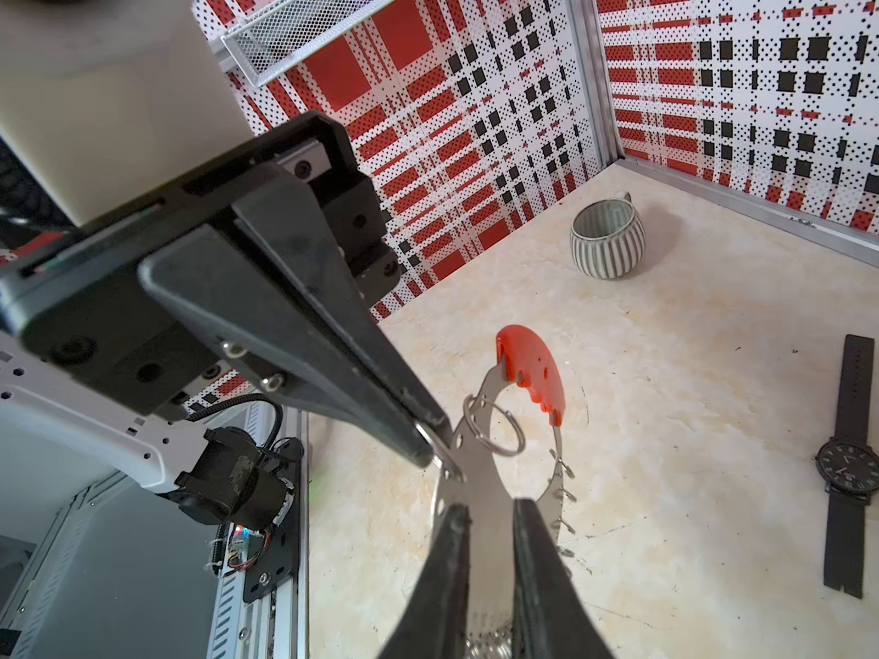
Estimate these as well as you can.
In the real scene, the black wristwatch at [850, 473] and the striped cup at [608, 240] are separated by 31.2 centimeters, point to point.
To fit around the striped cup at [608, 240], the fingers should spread 9.7 centimeters.
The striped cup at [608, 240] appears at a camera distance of 48.1 centimeters.
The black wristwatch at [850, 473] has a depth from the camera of 29.2 centimeters.
